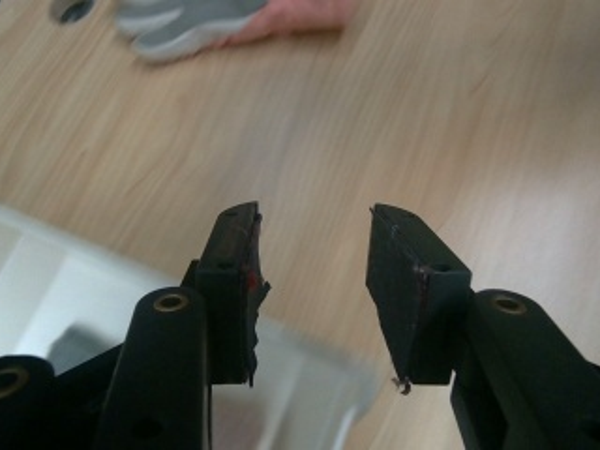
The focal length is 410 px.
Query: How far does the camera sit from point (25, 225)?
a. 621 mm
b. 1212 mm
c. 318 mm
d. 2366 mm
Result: c.
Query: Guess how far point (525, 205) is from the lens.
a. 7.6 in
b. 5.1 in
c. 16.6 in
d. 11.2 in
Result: d.
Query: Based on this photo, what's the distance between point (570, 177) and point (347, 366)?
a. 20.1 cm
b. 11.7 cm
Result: a.
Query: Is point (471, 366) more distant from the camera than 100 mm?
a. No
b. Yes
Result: a.
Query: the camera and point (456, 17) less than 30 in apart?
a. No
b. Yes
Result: b.
